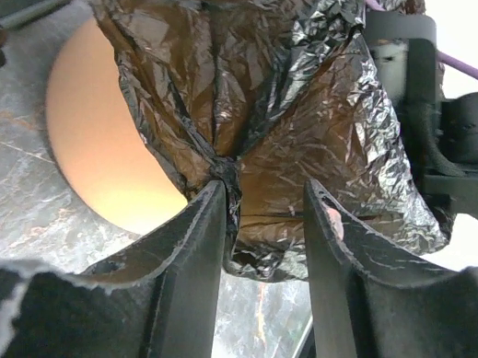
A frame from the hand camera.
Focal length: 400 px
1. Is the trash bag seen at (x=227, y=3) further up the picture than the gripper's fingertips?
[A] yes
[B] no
A
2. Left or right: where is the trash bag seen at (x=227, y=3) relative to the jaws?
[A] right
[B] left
B
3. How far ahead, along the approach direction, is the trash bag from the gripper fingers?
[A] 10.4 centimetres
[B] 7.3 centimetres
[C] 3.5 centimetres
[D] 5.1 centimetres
D
